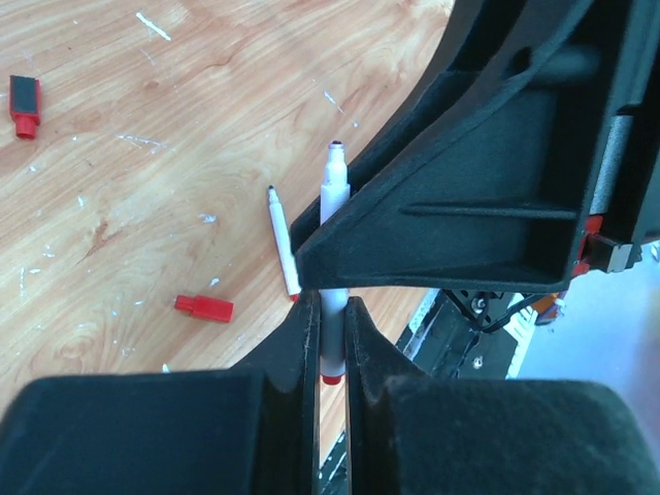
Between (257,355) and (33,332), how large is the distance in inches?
7.36

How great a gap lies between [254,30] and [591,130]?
0.30 metres

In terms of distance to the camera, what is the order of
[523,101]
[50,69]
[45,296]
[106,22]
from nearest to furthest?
[523,101]
[45,296]
[50,69]
[106,22]

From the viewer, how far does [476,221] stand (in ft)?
0.38

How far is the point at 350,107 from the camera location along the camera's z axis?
1.179ft

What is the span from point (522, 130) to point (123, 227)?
0.23 m

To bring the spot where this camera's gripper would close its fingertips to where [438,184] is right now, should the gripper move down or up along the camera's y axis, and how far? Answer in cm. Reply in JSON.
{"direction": "up", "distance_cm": 3.7}

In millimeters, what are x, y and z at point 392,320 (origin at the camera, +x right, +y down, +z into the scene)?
(45, 56, 327)

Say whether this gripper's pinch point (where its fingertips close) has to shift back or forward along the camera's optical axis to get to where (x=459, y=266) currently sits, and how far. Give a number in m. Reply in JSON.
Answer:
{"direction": "back", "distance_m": 0.027}

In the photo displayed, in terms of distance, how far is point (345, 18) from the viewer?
0.38 m

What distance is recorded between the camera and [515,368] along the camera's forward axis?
384 millimetres

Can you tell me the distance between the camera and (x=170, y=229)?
10.09 inches

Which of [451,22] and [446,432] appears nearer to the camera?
[446,432]

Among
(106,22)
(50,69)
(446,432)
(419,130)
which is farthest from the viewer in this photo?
(106,22)

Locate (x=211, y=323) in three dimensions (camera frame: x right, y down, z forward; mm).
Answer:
(-79, 46, 256)

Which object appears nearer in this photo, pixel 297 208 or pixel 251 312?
pixel 251 312

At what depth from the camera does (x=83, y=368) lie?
0.708ft

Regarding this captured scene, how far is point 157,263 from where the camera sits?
0.25 m

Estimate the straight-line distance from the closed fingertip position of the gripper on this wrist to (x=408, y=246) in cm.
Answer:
4.4

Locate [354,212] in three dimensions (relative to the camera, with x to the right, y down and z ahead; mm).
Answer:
(5, -10, 110)

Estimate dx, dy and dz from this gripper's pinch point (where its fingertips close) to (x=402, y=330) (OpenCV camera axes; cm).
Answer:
(5.5, 4.6, 18.1)

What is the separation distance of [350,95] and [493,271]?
28.5cm

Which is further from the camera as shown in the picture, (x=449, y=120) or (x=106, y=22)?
(x=106, y=22)

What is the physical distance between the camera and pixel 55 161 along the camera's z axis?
0.761 ft

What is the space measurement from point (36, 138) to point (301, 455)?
0.26 m

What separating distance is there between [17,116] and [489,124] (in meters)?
0.25

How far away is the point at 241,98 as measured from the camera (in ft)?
1.00
